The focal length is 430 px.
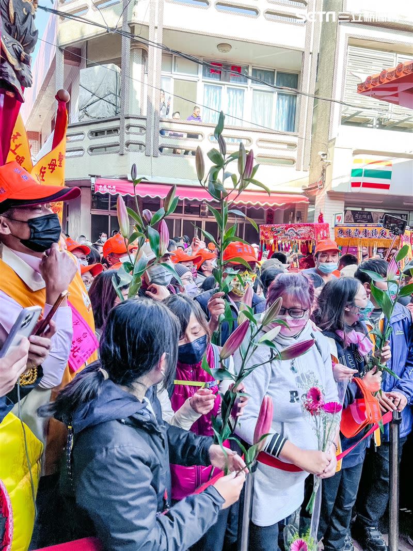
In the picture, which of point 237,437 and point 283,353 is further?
point 237,437

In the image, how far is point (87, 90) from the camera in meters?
12.6

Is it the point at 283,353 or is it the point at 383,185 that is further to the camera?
the point at 383,185

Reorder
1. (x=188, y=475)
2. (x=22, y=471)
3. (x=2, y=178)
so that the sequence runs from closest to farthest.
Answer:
(x=22, y=471)
(x=2, y=178)
(x=188, y=475)

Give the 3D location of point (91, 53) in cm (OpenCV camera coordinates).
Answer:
(-352, -676, 1312)

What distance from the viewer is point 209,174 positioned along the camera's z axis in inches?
53.7

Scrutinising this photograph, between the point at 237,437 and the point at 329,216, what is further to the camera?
the point at 329,216

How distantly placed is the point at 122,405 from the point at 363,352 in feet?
5.46

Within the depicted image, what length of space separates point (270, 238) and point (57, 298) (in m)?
6.53

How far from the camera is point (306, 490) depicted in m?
2.37

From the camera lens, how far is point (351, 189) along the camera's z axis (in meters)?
12.1

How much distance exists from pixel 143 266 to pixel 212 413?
954 millimetres

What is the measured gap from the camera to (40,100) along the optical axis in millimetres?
18000

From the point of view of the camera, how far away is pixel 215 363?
2232 mm

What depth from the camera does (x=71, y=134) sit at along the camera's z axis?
13.1 m

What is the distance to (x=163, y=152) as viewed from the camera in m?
12.4

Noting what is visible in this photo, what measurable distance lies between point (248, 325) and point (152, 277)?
132cm

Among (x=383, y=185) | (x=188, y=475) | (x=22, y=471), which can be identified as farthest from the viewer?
(x=383, y=185)

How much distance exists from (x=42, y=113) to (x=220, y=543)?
862 inches

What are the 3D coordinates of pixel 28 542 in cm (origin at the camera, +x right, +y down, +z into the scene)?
(-53, 79, 128)

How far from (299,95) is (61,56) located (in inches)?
291

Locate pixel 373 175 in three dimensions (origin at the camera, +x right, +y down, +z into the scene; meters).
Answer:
(4.69, -2.81, 12.07)

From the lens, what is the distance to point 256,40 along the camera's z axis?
12.4m
